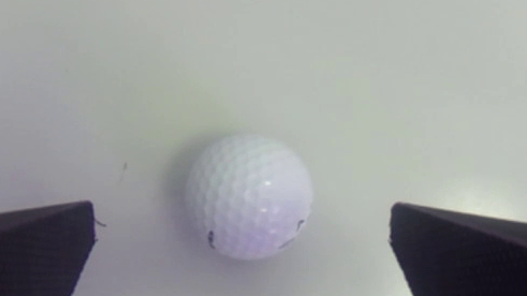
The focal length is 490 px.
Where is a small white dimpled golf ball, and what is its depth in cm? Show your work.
Location: (248, 196)
Edges: (188, 167), (303, 225)
Apparent size = sqrt((303 - 188)^2 + (225 - 167)^2) = 129 px
Actual size: about 4.2 cm
Distance = focal length * actual size / apparent size = 490 * 4.2 / 129 = 16.0 cm
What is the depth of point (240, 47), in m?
0.205
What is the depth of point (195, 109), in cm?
19.8
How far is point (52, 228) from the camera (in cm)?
8.8
